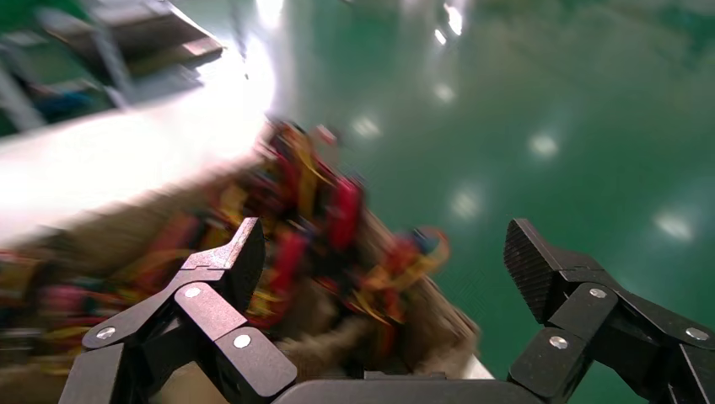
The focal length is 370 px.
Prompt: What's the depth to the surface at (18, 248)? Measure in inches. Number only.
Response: 10.4

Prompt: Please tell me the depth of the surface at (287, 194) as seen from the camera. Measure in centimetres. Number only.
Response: 32.0

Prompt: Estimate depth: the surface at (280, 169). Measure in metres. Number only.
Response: 0.320

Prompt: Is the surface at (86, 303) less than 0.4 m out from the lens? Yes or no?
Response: Yes.

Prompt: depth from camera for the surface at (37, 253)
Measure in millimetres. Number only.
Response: 272

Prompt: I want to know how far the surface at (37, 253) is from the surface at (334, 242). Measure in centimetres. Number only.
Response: 22.3

